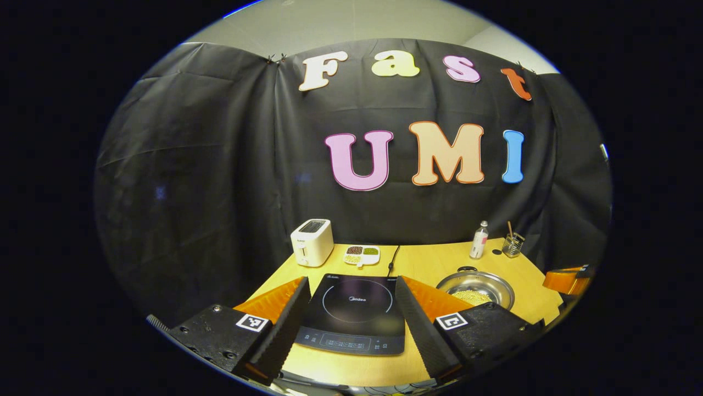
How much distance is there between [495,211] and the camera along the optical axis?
25.67 inches

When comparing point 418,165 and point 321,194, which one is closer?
point 418,165

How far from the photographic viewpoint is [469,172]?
636mm

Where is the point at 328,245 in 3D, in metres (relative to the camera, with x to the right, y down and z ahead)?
(-0.108, 0.221, 0.748)

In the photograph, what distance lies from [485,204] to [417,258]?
0.433m

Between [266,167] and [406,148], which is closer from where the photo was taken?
[406,148]

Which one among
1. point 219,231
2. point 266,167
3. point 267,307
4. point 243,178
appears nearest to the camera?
point 267,307

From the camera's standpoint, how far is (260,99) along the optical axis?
71.9 cm

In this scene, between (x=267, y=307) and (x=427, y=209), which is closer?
(x=267, y=307)

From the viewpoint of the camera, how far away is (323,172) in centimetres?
81.5

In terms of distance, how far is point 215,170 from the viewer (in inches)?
21.54

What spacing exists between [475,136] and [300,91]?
91.6cm

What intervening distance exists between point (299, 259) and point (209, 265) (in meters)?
0.398

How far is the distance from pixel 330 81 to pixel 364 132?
38.5 cm

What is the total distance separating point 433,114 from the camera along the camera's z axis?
611 mm

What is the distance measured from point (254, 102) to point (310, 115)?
1.117ft

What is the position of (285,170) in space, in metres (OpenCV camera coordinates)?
(-0.348, -0.180, 0.849)

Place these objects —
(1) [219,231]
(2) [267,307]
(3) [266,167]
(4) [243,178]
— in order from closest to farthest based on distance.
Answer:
1. (2) [267,307]
2. (1) [219,231]
3. (4) [243,178]
4. (3) [266,167]

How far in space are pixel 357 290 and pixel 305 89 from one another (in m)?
1.056

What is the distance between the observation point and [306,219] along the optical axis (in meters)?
0.884

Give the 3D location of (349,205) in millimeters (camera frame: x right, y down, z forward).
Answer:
(-15, 24, 821)

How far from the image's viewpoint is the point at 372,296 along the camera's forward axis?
43.2cm

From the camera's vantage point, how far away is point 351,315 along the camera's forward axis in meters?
0.360
